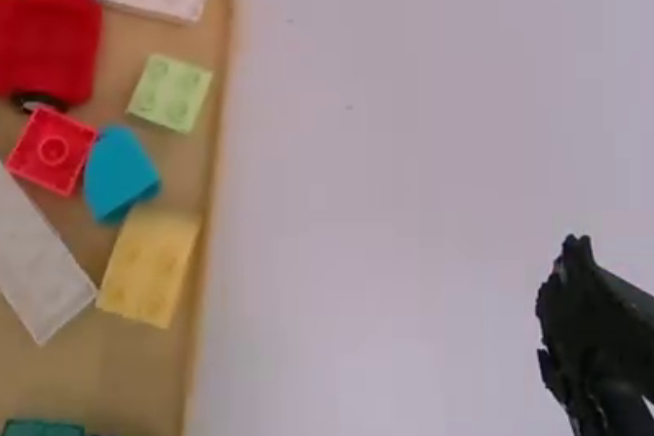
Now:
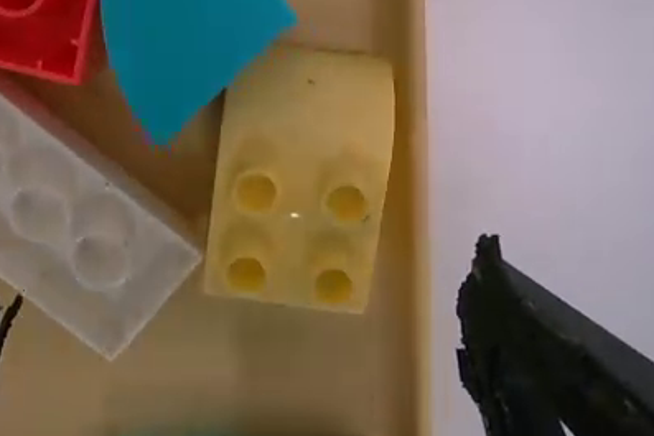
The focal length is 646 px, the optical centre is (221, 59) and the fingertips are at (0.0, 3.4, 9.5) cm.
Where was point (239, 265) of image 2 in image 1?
[114, 292]
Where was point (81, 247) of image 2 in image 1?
[42, 283]
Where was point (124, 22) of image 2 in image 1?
[94, 169]
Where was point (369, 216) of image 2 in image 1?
[174, 276]
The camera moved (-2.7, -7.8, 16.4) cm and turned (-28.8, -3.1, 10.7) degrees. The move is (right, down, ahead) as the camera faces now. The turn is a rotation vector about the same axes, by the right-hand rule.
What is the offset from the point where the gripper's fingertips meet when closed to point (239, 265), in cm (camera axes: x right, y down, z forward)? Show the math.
Match in image 1: (114, 292)
Lens distortion: small
Corrected for the turn = (114, 292) rotated by (28.8, 3.1, -10.7) degrees = (168, -30)
Parallax in y = -30 - 265 = -295 px
Pixels from centre = -30 - 59 = -89 px
Depth = (focal length × move down - pixels from centre × move ahead) / parallax = (646 × (-7.8) - (-89) × 16.4) / (-295) = (-5038.8 - (-1459.6)) / (-295) = -3579.2 / (-295) = 12.1 cm
Right of the camera = (x - centre x) × depth / focal length = (239 - 221) × 12.1 / 646 = 0.3 cm
Down from the camera = (y - centre y) × depth / focal length = (265 - 59) × 12.1 / 646 = 3.9 cm
From the fingertips = (right, down, depth) - fingertips = (0.3, 3.9, 12.1) - (0.0, 3.4, 9.5) = (0.3, 0.5, 2.6) cm
Between the fingers? no
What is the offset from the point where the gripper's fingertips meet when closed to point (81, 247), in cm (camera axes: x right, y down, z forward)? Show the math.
Match in image 1: (42, 283)
Lens distortion: small
Corrected for the turn = (42, 283) rotated by (28.8, 3.1, -10.7) degrees = (100, -26)
Parallax in y = -26 - 247 = -273 px
Pixels from centre = -26 - 59 = -85 px
Depth = (focal length × move down - pixels from centre × move ahead) / parallax = (646 × (-7.8) - (-85) × 16.4) / (-273) = (-5038.8 - (-1394)) / (-273) = -3644.8 / (-273) = 13.4 cm
Right of the camera = (x - centre x) × depth / focal length = (81 - 221) × 13.4 / 646 = -2.9 cm
Down from the camera = (y - centre y) × depth / focal length = (247 - 59) × 13.4 / 646 = 3.9 cm
From the fingertips = (right, down, depth) - fingertips = (-2.9, 3.9, 13.4) - (0.0, 3.4, 9.5) = (-2.9, 0.5, 3.9) cm
Between the fingers? no
